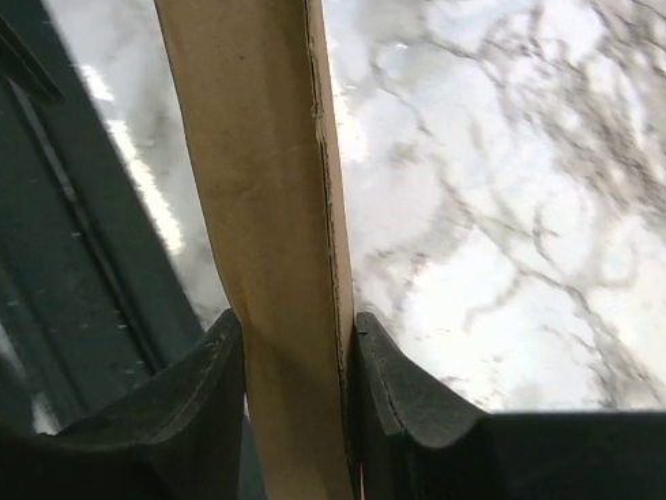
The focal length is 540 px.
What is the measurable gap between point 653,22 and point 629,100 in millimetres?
46

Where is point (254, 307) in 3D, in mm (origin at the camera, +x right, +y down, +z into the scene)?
(-19, 14, 129)

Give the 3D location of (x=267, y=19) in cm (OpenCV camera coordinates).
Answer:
(-1.3, -4.5, 10.5)

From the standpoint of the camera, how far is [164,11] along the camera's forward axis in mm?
104

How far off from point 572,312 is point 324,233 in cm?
23.1

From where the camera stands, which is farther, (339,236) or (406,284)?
(406,284)

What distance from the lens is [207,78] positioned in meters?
0.110

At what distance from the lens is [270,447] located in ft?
0.475

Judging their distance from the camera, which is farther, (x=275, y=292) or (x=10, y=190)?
(x=10, y=190)

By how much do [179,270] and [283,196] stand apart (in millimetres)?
190

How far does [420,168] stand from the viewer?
298 millimetres

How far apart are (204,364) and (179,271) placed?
199mm

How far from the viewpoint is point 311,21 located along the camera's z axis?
10.6cm

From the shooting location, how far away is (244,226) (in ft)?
0.401

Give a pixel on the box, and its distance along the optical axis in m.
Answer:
(256, 128), 0.114 m

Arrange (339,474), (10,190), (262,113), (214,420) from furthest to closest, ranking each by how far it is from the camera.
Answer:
(10,190), (339,474), (262,113), (214,420)

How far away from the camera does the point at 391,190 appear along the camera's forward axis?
29.7 centimetres

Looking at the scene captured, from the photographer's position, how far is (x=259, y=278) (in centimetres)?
12.7
